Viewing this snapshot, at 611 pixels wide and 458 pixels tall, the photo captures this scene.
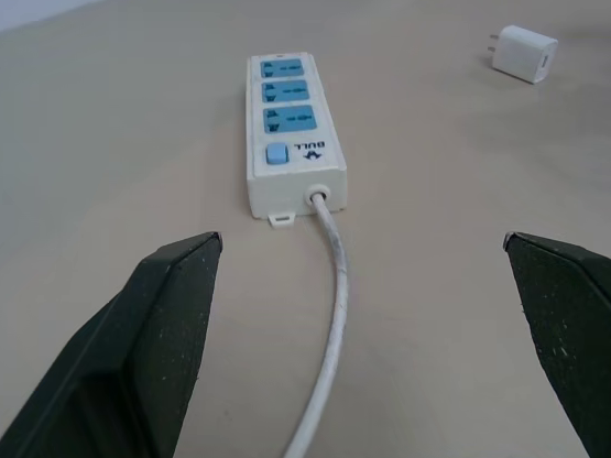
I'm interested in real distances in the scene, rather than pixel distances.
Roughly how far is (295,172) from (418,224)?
0.253ft

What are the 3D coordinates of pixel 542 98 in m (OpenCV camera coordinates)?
(0.203, -0.112, 0.359)

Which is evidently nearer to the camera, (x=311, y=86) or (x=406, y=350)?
(x=406, y=350)

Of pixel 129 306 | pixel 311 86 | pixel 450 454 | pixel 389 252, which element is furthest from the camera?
pixel 311 86

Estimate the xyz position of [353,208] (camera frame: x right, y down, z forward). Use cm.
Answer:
(3.0, -1.3, 26.3)

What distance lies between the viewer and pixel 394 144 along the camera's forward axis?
1.031ft

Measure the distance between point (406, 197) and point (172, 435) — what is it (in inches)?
8.63

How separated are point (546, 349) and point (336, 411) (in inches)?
4.29

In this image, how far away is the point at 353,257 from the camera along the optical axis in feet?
0.769

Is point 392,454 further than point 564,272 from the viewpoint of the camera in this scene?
Yes

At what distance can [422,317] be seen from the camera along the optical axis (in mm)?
202

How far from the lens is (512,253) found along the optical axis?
0.098 meters

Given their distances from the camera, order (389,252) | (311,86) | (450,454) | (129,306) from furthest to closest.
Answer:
(311,86) → (389,252) → (450,454) → (129,306)

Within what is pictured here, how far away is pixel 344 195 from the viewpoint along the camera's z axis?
9.94 inches

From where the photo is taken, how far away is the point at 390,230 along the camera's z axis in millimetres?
246

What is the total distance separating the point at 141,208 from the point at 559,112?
328mm

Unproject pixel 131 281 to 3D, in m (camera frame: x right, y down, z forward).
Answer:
(-0.028, 0.008, 0.072)

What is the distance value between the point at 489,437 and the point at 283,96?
9.15 inches

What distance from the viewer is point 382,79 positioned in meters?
0.396

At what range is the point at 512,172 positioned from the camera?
0.284 metres

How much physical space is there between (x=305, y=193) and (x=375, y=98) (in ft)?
0.543

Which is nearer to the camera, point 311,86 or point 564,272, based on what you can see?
point 564,272

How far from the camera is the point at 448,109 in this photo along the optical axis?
350mm
